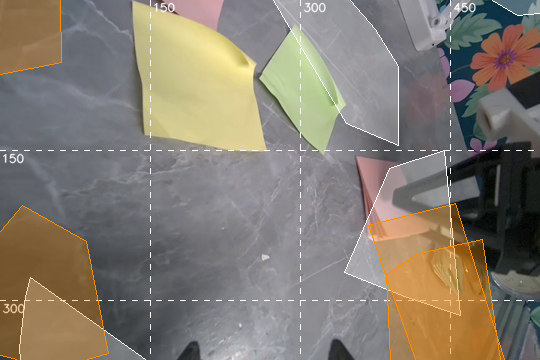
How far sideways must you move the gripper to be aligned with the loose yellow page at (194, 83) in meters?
left: 0.045 m
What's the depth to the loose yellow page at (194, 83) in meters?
0.151 m
